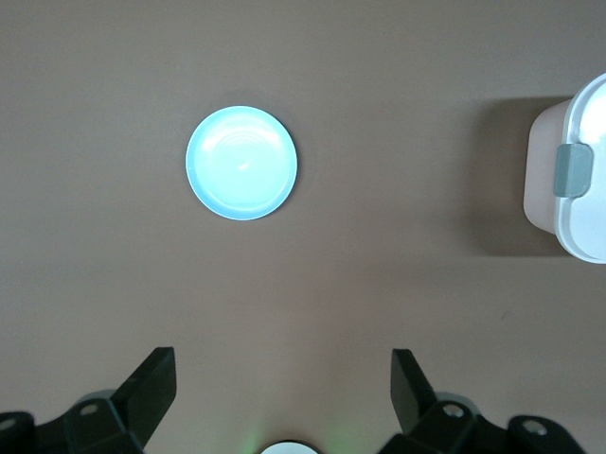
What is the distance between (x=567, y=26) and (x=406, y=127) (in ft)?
0.908

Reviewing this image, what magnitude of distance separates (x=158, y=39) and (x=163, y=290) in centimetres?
43.0

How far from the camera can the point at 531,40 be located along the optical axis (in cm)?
56.1

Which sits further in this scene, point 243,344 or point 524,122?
point 243,344

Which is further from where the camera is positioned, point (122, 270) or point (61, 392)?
point (61, 392)

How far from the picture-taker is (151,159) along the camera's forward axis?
24.73 inches

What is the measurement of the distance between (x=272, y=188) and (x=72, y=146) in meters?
0.356

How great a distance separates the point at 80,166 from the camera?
25.08 inches

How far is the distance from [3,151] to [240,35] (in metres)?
0.465

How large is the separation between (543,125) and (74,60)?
745 mm

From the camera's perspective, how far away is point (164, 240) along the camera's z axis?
653 millimetres

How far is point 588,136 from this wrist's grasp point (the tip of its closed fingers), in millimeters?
476

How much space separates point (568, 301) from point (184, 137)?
0.718 meters

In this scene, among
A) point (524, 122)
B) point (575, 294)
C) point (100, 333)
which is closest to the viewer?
point (524, 122)

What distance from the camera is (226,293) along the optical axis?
663 millimetres

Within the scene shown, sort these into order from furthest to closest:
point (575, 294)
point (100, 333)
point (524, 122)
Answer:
point (100, 333) > point (575, 294) > point (524, 122)

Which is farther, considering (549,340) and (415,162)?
(549,340)

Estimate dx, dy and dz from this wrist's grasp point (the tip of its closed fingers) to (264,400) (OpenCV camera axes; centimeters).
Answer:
(-6.9, 26.2, 53.3)

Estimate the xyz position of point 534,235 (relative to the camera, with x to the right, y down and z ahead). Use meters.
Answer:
(0.385, 0.008, 0.613)

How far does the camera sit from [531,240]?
0.615m

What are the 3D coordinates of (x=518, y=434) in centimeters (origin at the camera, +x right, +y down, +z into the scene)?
(5.5, 5.2, 9.4)

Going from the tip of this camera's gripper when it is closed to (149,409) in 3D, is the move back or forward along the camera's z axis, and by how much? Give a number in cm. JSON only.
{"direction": "back", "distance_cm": 3.7}

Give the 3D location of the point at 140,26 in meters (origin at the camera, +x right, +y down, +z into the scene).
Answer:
(-0.268, -0.333, 0.590)

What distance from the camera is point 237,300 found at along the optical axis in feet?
2.179

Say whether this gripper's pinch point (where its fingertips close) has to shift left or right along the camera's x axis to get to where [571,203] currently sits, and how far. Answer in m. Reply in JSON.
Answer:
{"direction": "right", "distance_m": 0.339}

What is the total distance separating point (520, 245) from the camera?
618mm

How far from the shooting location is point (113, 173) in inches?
25.04
